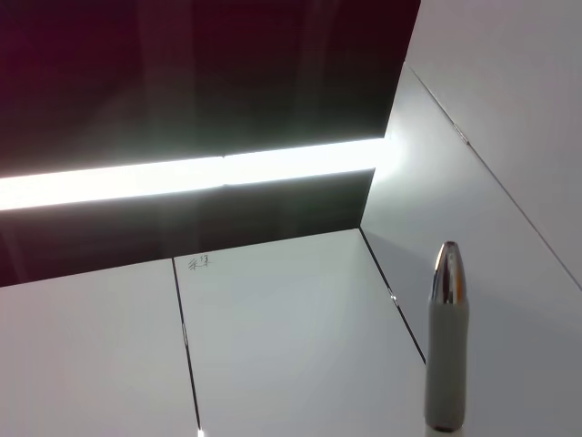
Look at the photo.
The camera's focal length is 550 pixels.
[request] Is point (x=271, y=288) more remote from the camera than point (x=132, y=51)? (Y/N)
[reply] N
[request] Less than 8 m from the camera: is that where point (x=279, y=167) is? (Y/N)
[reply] Y
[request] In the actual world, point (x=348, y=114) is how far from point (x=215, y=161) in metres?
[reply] 0.80 m
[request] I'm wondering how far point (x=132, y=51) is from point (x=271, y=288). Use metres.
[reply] 1.88 m
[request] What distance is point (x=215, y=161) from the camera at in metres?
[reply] 3.11 m
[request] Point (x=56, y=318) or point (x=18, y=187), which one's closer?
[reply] point (x=56, y=318)
